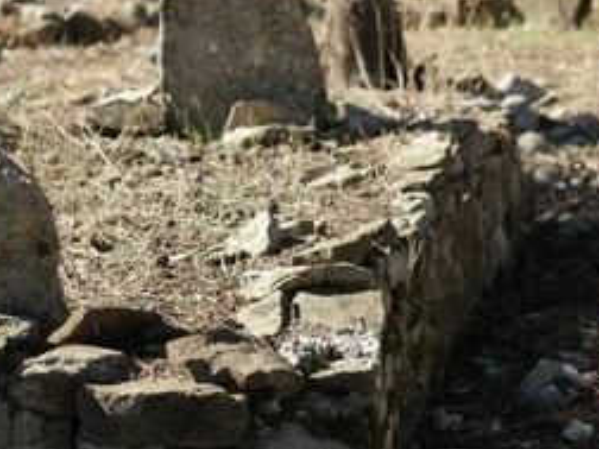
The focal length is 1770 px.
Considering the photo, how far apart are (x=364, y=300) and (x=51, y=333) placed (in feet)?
3.13

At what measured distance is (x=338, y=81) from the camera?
32.5 ft

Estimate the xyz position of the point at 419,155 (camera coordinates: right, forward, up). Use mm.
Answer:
(493, 7248, 283)

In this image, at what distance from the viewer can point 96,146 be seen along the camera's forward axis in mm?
7347

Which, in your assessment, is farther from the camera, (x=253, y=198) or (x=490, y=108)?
(x=490, y=108)

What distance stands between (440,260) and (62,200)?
4.88ft

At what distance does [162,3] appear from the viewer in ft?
25.4

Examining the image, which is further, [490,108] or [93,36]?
[93,36]

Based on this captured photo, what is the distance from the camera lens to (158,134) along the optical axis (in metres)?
7.79

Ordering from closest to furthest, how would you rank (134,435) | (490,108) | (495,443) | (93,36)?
(134,435)
(495,443)
(490,108)
(93,36)

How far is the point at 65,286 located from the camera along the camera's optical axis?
19.1ft

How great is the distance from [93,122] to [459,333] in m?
1.88

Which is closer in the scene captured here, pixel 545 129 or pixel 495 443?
pixel 495 443

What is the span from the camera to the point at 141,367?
4970 millimetres

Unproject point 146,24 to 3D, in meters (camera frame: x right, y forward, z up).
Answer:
(-1.19, 13.84, 1.56)

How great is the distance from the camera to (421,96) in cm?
883

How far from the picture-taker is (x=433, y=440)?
6.25m

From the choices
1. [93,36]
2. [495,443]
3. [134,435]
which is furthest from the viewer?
[93,36]

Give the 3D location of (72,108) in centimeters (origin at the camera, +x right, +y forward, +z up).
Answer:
(-104, 815, 53)

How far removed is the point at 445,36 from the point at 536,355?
21.2 feet

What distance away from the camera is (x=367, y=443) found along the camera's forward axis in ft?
16.3

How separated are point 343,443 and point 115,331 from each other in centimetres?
76

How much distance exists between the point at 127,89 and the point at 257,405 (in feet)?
14.6
